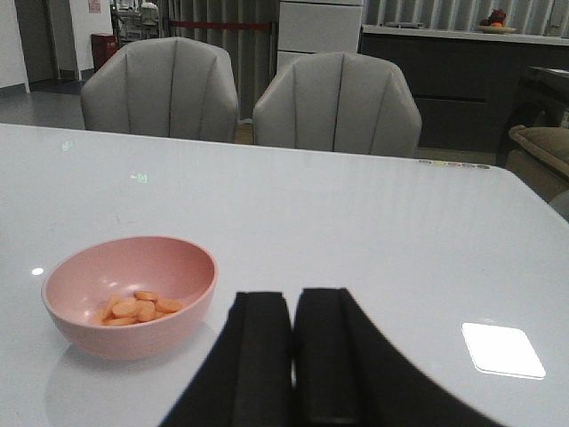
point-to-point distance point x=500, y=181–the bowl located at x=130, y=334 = 71 centimeters
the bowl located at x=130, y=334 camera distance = 31 centimeters
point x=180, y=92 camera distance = 139 centimeters
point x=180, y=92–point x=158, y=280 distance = 108 centimeters
